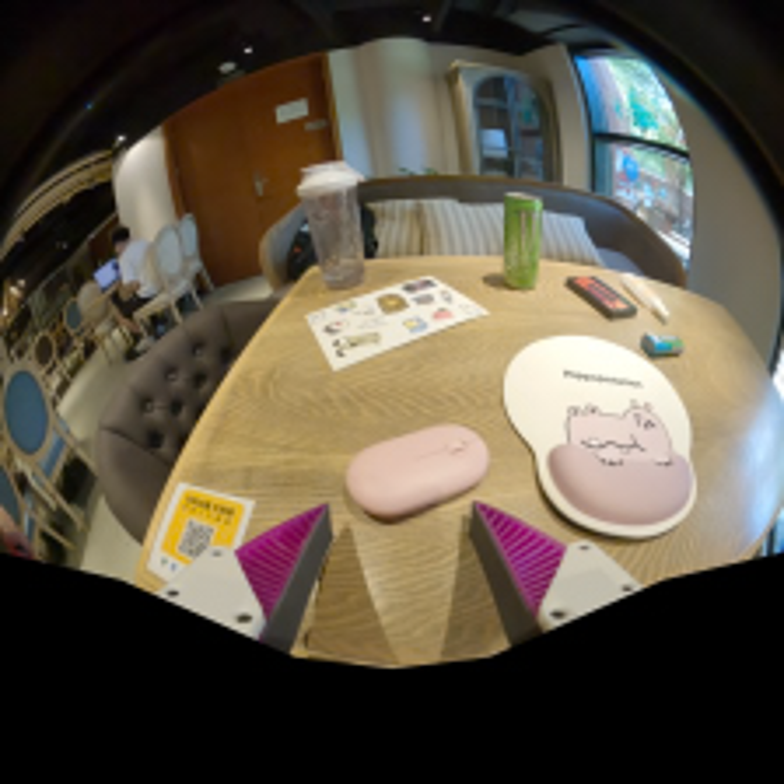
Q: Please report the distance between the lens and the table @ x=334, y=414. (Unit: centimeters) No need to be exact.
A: 29 cm from the camera.
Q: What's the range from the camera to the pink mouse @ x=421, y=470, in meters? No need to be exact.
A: 0.21 m.
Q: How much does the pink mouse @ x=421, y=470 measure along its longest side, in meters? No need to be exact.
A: It's about 0.10 m long.
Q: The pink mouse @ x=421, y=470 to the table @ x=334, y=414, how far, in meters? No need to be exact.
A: Roughly 0.11 m in a straight line.
